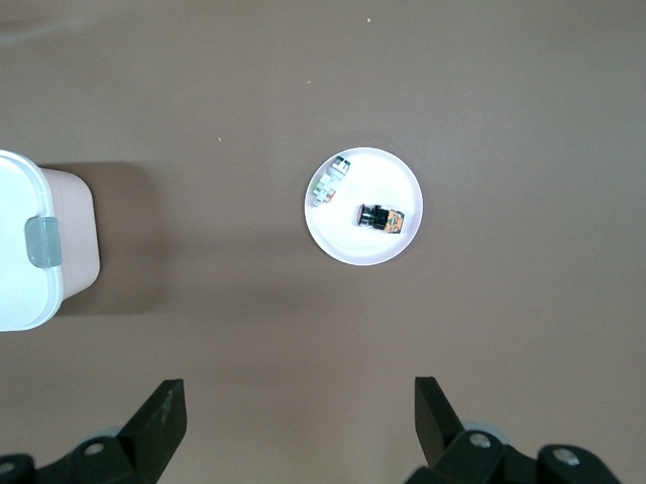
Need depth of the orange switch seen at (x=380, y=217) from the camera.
Around 61.8 cm.

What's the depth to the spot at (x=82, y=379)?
Around 69.1 cm.

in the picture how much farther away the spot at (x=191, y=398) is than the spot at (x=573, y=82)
Around 9.4 cm.

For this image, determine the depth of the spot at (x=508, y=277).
Around 63.8 cm.

